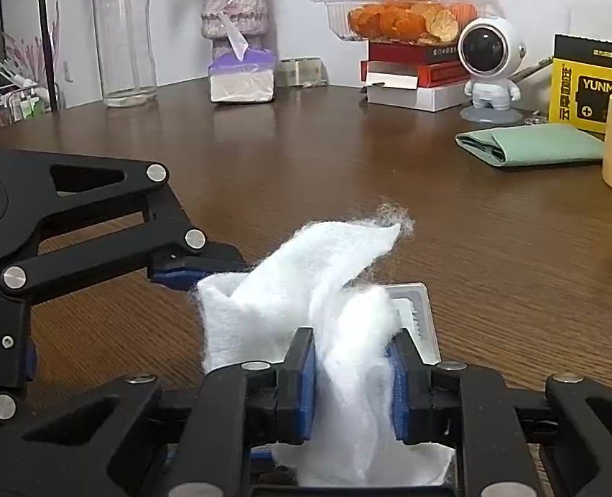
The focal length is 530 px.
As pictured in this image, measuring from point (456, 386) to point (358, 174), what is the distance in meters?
0.388

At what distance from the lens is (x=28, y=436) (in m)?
0.068

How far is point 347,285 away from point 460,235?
21.9cm

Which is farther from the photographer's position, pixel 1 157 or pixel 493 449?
pixel 1 157

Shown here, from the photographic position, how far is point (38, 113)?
1.813m

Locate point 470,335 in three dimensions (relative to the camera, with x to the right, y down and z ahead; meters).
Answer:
(0.078, 0.043, 0.246)

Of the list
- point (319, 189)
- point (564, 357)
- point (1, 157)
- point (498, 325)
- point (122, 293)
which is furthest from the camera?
point (319, 189)

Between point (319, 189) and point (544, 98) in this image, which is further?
point (544, 98)

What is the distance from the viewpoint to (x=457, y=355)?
23.3 centimetres

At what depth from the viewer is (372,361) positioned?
0.124 meters

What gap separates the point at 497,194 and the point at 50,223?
0.340 meters

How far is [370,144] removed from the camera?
0.553m

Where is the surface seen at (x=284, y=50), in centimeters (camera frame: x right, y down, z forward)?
(-4.5, -38.4, 99.6)

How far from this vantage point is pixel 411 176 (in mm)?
456

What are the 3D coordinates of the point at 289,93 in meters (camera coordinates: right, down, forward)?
(-0.030, -0.252, 0.851)

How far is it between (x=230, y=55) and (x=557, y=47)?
0.491m

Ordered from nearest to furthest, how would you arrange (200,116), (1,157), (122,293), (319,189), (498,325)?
(1,157) < (498,325) < (122,293) < (319,189) < (200,116)

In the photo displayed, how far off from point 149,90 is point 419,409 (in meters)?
0.910

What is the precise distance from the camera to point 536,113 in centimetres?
63.7

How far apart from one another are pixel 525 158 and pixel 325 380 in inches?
15.21

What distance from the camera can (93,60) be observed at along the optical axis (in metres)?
1.639

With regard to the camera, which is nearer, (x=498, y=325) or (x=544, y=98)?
(x=498, y=325)

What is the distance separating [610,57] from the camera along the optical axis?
19.73 inches
